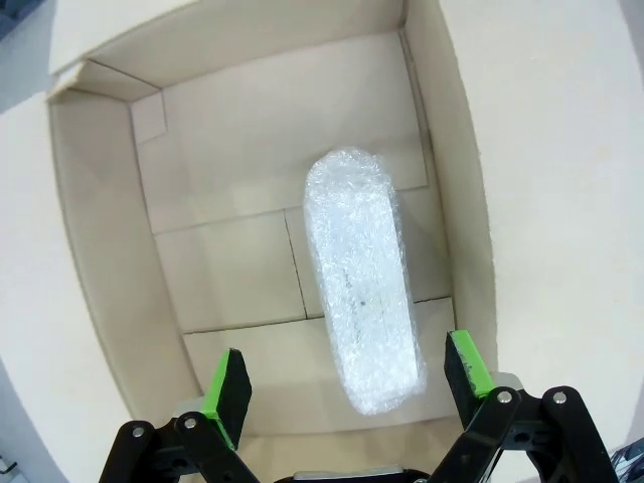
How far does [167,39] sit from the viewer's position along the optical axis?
0.196m

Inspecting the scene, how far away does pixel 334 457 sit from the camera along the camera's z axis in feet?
0.944

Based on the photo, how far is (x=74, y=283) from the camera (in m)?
0.208

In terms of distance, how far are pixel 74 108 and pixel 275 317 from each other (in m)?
0.235

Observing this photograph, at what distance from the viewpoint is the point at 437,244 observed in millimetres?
274

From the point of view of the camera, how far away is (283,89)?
0.872 feet

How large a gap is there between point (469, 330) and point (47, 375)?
326mm

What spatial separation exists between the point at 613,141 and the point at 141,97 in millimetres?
350

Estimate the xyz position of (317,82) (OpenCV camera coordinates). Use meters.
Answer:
(-0.002, -0.126, 0.262)

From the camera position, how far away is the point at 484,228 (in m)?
0.177

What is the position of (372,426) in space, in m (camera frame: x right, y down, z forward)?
(0.050, 0.171, 0.316)

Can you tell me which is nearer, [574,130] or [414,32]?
[574,130]

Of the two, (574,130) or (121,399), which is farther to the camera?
(121,399)

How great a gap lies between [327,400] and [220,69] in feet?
0.996

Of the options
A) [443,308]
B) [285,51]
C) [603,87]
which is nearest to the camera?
[603,87]

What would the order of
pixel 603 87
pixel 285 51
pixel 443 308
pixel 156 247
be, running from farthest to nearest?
1. pixel 156 247
2. pixel 443 308
3. pixel 285 51
4. pixel 603 87

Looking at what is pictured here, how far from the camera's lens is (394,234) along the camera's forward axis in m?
0.204

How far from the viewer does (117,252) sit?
0.253m

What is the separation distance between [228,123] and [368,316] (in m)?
0.185

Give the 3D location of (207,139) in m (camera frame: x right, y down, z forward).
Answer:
(-0.092, -0.087, 0.281)

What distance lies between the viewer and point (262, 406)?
32.5 cm

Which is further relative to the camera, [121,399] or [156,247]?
[156,247]

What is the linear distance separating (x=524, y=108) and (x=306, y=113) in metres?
0.164
